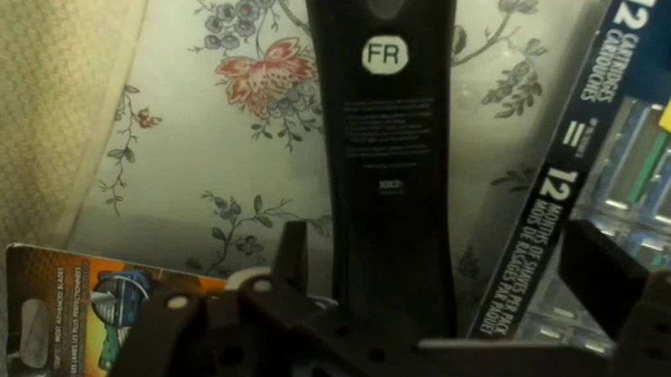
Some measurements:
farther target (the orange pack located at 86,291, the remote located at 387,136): the orange pack
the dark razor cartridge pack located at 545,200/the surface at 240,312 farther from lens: the dark razor cartridge pack located at 545,200
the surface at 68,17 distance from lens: 18 cm
